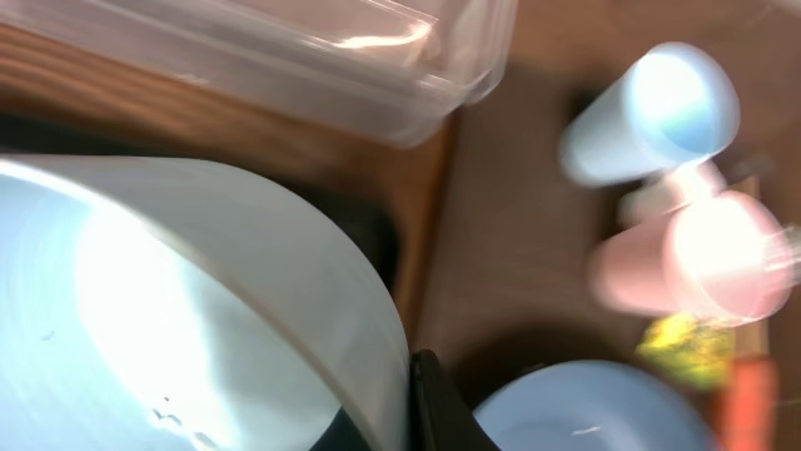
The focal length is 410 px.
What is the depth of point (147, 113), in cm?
25.7
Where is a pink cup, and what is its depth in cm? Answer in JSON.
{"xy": [698, 262], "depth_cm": 24.3}
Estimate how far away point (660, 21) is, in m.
0.392
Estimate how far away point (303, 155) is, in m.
0.277
